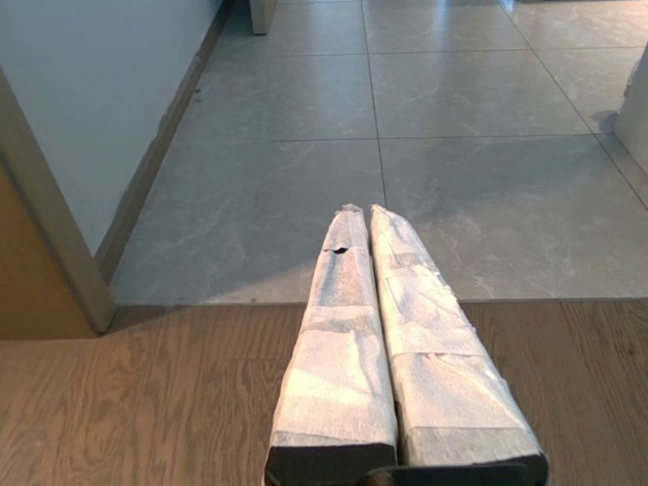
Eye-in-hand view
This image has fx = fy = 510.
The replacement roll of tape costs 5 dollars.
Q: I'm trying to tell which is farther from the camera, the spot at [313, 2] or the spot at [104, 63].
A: The spot at [313, 2].
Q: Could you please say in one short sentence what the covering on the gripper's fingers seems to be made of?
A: It seems to be made of whitish, paper-like tape.
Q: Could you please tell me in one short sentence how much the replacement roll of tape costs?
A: The replacement roll of tape costs 5 dollars.
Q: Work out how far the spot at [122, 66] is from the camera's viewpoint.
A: 116.6 cm.
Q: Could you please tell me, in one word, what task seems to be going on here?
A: Navigation
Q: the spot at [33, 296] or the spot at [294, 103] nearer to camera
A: The spot at [33, 296].
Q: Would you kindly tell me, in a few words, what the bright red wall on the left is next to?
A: That wall is whitish, not red.
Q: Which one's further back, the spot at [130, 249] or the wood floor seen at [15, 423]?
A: The spot at [130, 249].
